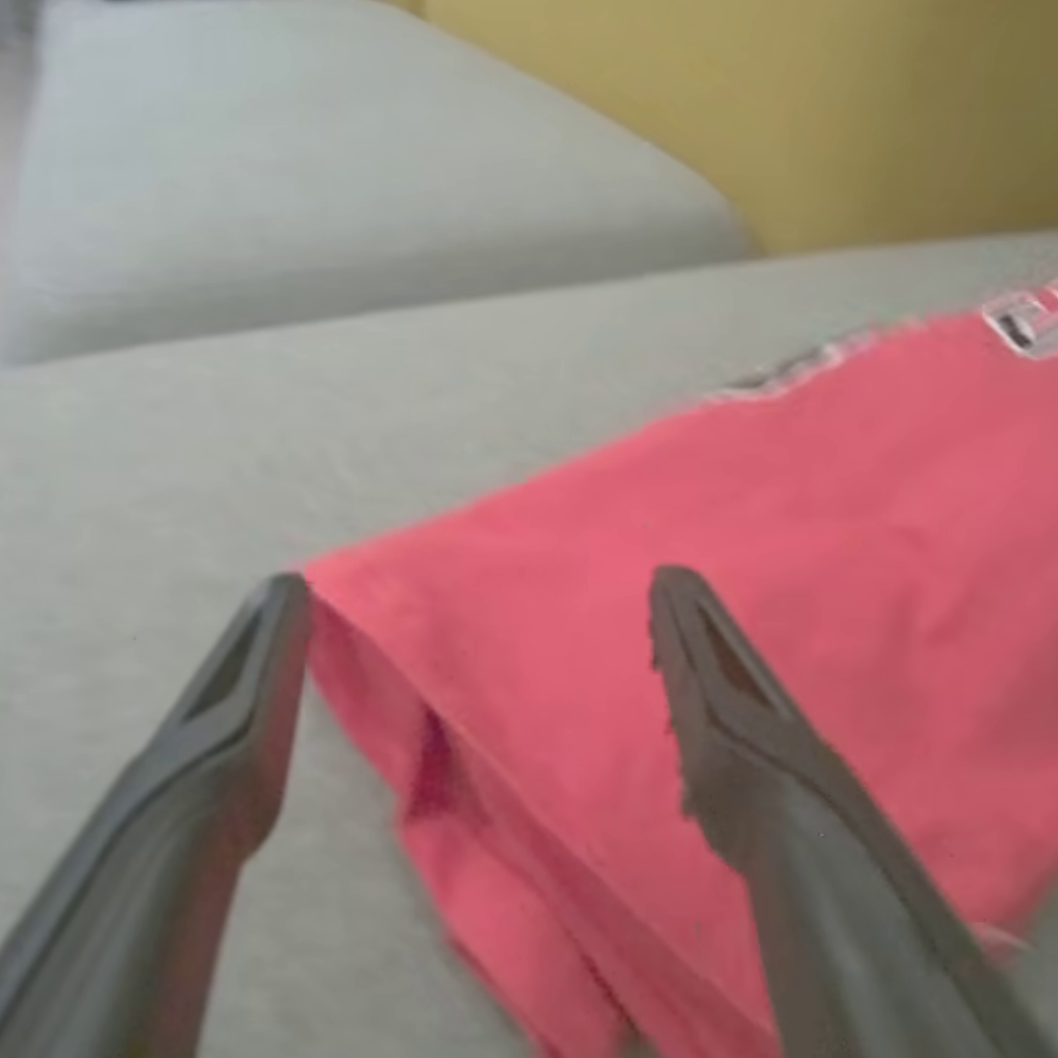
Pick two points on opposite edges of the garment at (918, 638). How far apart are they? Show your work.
Actual size ≈ 15.3 cm
Edge pixels: (799, 358), (1033, 908)
Size in pixels = sqrt((1033 - 799)^2 + (908 - 358)^2) = 598 px
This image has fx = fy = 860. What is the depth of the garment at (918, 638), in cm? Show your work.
Distance = focal length * actual size / size in pixels = 860 * 15.3 / 598 = 22.0 cm
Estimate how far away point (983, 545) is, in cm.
20.4
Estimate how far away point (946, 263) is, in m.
0.462
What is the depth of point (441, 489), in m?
0.284
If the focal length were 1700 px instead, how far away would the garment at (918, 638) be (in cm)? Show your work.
Distance = focal length * actual size / size in pixels = 1700 * 15.3 / 598 = 43.5 cm
